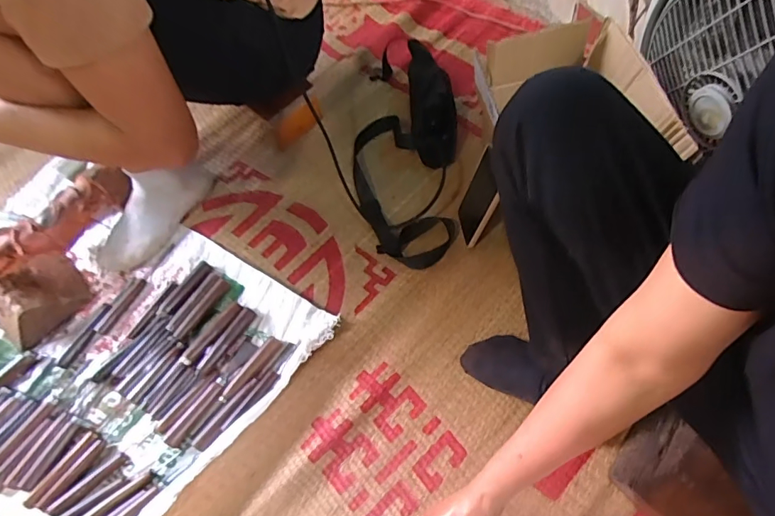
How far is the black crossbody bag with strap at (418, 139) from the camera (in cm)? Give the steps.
Endpoints: (409, 39), (406, 267)
Real span ≈ 36.2 cm
Span in the image = √((409 − 406)² + (267 − 39)²) = 228 px
Focal length ≈ 470 px
Depth = focal length × real span ÷ span in the image = 470 × 36.2 ÷ 228 = 74.6 cm
